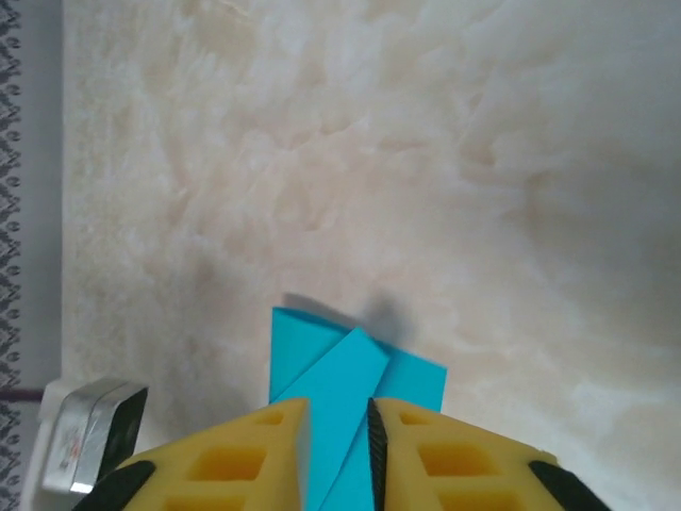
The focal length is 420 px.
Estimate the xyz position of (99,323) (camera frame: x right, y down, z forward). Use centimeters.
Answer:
(-25.0, 6.5, 43.1)

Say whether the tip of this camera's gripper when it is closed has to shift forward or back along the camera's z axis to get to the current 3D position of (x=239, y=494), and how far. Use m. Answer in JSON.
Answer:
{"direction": "back", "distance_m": 0.037}

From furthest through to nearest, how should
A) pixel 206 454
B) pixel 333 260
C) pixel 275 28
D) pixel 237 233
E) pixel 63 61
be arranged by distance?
1. pixel 63 61
2. pixel 237 233
3. pixel 275 28
4. pixel 333 260
5. pixel 206 454

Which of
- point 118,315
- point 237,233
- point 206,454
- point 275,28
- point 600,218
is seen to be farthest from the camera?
point 118,315

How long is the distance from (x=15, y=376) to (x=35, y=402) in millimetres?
48

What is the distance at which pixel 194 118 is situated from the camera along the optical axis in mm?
280

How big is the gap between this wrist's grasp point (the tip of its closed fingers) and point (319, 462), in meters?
0.115

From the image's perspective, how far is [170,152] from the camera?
1.003ft

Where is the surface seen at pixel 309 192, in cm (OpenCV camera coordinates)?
(-1.5, -3.2, 20.0)

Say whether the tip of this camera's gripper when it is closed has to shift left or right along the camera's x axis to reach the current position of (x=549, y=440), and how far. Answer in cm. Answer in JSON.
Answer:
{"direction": "right", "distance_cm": 6.3}

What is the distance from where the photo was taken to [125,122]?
0.370 metres

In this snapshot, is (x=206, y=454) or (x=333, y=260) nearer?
(x=206, y=454)

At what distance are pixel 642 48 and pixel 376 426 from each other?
11.7cm

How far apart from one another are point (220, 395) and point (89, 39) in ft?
1.357

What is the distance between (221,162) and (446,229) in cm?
16.1

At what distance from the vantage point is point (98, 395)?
0.192 m

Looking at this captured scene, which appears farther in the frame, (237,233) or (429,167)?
(237,233)

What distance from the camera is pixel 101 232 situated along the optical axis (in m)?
0.424

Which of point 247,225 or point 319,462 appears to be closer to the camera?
point 319,462

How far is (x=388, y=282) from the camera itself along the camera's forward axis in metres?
0.168

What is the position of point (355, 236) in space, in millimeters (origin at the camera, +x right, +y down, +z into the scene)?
(7, -10, 180)

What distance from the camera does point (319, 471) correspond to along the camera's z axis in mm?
192

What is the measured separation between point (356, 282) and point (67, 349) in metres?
0.506

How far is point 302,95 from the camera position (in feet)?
0.663

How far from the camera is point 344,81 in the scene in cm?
18.3

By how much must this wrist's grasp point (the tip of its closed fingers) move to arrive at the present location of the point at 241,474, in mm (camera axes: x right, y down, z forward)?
(-18, 1, -23)

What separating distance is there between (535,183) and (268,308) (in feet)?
0.481
